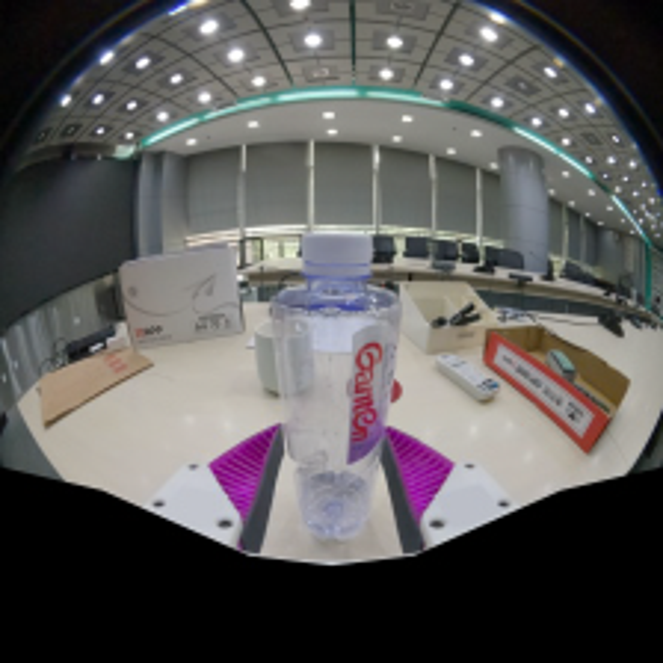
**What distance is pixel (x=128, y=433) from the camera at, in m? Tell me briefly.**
About 0.26 meters.

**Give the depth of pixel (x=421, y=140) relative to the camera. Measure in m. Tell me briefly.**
Roughly 3.84 meters.

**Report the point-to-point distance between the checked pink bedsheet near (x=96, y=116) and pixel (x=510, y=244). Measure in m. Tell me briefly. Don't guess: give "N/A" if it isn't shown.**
N/A

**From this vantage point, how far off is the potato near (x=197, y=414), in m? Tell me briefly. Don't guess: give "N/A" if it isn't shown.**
N/A

